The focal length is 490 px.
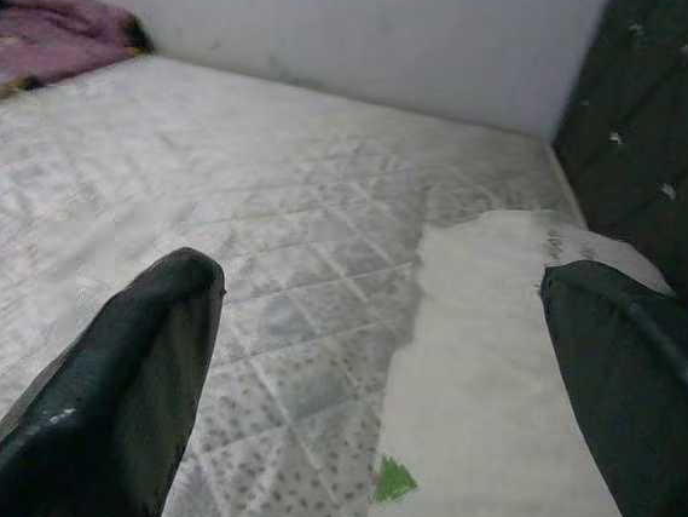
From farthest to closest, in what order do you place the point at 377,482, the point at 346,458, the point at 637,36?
the point at 637,36 > the point at 346,458 > the point at 377,482

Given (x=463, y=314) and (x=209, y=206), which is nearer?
(x=463, y=314)

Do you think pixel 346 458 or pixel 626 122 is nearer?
pixel 346 458

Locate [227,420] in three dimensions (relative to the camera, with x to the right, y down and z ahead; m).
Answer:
(-0.120, 0.167, 0.512)

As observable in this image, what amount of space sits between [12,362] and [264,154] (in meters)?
0.644

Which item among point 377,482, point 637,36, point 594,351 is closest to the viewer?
point 594,351

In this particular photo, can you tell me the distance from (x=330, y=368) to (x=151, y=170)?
560 mm

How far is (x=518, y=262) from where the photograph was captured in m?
0.561

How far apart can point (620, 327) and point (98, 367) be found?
0.075 metres

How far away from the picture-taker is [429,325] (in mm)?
523

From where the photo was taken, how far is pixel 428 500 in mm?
363

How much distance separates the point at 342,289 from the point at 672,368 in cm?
65.4

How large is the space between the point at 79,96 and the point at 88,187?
1.534 ft

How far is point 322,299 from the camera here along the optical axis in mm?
692

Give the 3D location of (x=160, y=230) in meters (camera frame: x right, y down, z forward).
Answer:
(-0.284, -0.043, 0.768)

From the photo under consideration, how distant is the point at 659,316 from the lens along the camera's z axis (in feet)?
0.237

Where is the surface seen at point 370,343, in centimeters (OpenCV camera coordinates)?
(3.4, 10.9, 63.9)

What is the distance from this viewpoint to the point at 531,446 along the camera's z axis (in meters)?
0.366

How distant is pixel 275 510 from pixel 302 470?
46 millimetres

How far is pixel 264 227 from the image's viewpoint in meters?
0.820

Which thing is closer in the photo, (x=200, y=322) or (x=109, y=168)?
(x=200, y=322)

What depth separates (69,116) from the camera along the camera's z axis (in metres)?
1.069

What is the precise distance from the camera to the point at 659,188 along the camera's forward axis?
75.1 cm
